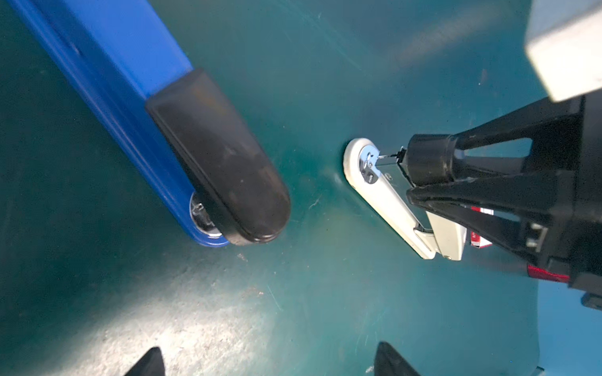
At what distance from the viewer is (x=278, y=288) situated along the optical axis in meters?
0.173

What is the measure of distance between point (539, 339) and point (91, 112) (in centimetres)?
76.5

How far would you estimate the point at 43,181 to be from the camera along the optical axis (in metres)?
0.097

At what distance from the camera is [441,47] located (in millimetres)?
311

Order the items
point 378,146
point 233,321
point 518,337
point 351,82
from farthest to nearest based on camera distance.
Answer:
point 518,337 > point 378,146 > point 351,82 > point 233,321

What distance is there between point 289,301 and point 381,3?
23.8 cm

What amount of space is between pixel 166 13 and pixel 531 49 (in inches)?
5.80

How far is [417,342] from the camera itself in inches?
11.15

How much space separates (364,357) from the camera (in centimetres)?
22.9

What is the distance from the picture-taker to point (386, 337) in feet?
0.818

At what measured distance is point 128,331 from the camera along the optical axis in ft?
0.379

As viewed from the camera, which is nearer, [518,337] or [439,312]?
[439,312]

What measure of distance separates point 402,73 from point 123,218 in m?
0.254

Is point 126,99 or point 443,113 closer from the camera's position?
point 126,99

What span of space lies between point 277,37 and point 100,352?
188 mm

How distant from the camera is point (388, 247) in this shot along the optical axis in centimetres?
25.1

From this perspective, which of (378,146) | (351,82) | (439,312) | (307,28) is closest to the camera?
(307,28)

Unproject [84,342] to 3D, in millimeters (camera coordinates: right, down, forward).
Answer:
(-97, 64, 104)

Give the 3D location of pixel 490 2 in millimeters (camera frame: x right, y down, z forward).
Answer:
(238, -220, 392)

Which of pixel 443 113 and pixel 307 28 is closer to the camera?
pixel 307 28

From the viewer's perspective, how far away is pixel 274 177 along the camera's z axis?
101 mm

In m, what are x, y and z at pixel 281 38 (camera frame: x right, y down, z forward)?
(-0.014, -0.089, 0.177)

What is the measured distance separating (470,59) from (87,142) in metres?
0.403
